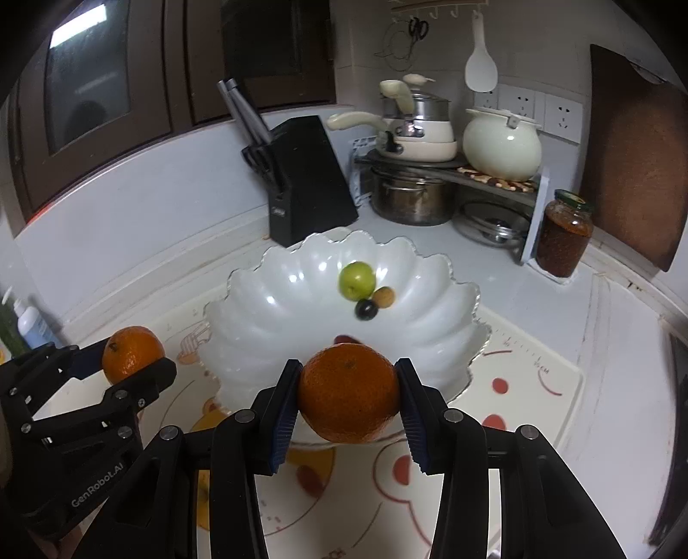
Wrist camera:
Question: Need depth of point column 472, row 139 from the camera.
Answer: around 38.4 centimetres

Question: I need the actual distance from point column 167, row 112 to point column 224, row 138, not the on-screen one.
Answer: around 14.4 centimetres

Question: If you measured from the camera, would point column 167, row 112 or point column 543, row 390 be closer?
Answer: point column 543, row 390

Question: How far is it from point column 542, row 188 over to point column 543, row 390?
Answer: around 29.0 centimetres

